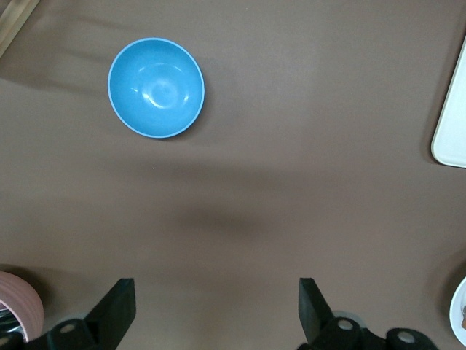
Measure the sideways offset of the blue bowl seen at (156, 80) from the jaws. Report lengths in cm. 10.9 cm to the left.
What's the along-axis gap between the gripper tips and the blue bowl seen at (156, 80) in cm? Around 27.6 cm.
From the camera's perspective on the wrist, up or down to point at the blue bowl seen at (156, 80)? Up.
